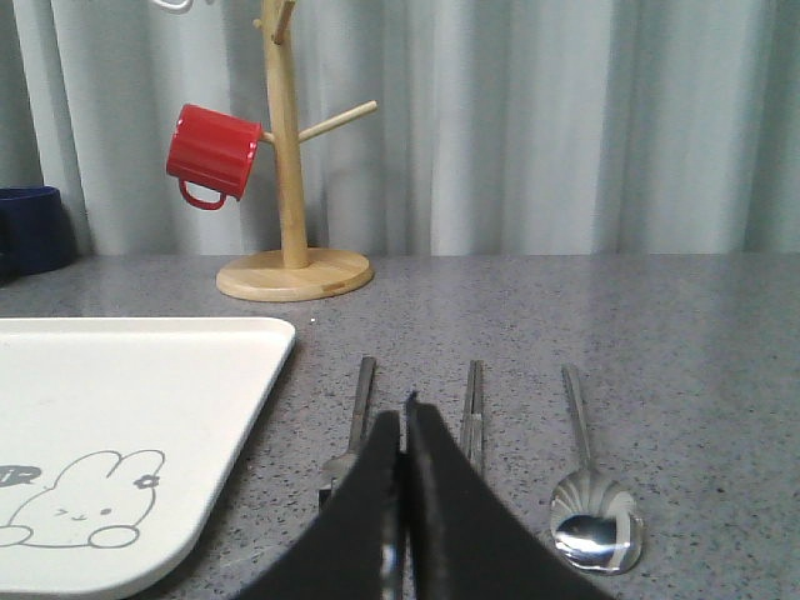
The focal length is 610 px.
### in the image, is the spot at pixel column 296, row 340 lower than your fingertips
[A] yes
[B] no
[B] no

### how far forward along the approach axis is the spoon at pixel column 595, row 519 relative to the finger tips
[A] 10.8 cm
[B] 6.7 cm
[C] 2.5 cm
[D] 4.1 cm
[A] 10.8 cm

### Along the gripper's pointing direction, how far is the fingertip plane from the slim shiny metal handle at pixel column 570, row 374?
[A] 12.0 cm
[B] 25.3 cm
[B] 25.3 cm

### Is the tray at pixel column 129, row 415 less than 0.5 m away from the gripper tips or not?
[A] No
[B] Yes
[B] Yes

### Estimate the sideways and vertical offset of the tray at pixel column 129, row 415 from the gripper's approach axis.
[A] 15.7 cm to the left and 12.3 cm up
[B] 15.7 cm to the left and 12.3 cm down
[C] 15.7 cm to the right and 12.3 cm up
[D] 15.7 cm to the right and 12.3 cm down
[B] 15.7 cm to the left and 12.3 cm down

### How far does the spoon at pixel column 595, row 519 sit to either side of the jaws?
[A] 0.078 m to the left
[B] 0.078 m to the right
[B] 0.078 m to the right

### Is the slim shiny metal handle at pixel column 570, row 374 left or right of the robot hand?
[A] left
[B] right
[B] right

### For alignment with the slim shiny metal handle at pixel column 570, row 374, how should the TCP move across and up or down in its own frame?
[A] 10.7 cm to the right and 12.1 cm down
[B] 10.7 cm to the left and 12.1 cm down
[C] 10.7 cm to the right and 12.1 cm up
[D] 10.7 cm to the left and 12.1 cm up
[A] 10.7 cm to the right and 12.1 cm down

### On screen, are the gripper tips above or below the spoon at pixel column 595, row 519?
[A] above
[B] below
[A] above

